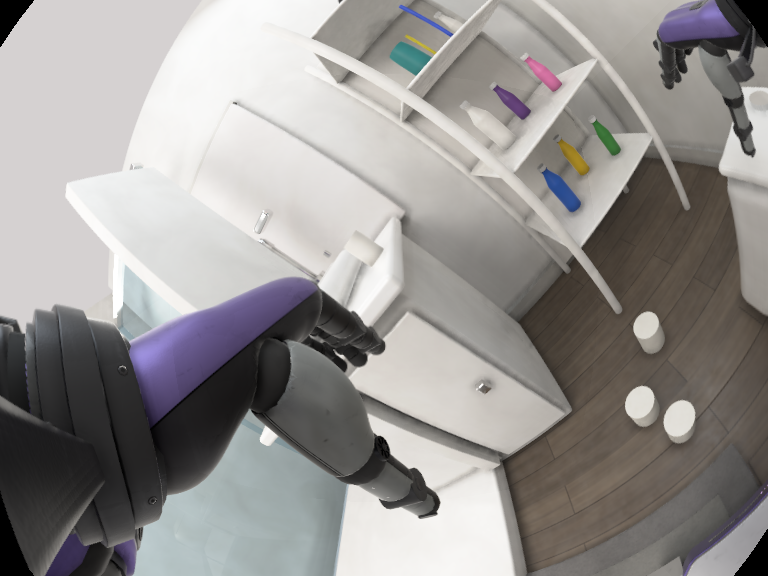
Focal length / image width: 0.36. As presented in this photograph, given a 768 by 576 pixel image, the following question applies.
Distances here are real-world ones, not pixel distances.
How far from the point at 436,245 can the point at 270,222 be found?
813mm

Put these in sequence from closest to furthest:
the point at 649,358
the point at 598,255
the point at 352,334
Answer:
the point at 352,334, the point at 649,358, the point at 598,255

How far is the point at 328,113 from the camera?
1.039 meters

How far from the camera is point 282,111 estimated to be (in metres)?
1.033

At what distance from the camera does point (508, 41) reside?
821mm

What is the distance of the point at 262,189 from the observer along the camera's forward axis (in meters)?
1.156

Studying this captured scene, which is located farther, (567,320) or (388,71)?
(567,320)

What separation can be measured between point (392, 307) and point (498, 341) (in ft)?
1.379

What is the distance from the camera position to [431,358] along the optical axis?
2.202 feet

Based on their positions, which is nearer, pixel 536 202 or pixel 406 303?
pixel 406 303

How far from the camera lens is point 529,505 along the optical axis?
0.671 metres

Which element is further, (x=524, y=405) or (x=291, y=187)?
(x=291, y=187)

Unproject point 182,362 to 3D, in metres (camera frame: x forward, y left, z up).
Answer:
(0.074, 0.069, -0.026)

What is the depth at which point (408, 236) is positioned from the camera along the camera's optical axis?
1.267 meters

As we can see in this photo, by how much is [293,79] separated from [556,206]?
130.9 cm

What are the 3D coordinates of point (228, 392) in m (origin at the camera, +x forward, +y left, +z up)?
(0.085, 0.058, -0.039)

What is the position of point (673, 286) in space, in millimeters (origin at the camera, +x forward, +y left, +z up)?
(605, -1080, 6)

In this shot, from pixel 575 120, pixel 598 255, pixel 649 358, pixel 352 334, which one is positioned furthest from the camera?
pixel 598 255

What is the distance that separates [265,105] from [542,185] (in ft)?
4.466

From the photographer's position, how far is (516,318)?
1.389 meters

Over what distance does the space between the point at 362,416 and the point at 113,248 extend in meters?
0.929

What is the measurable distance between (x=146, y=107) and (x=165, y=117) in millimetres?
236

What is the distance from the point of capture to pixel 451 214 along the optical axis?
1212 mm
